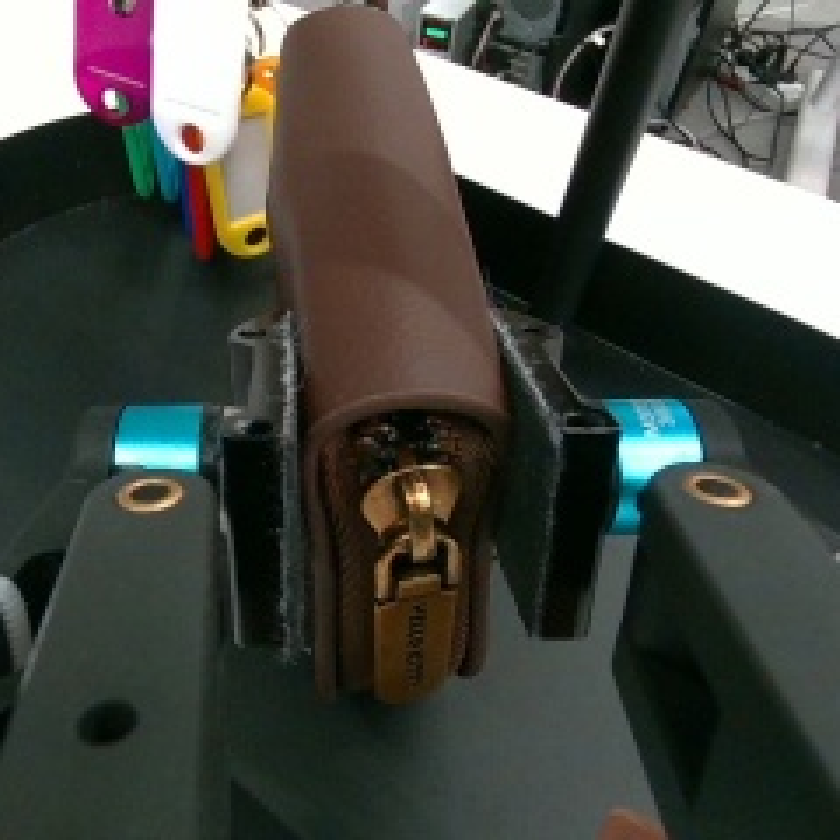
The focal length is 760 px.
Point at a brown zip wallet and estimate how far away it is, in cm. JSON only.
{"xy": [404, 414], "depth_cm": 9.5}
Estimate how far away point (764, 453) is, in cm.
17.9
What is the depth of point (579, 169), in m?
0.164
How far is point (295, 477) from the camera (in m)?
0.088
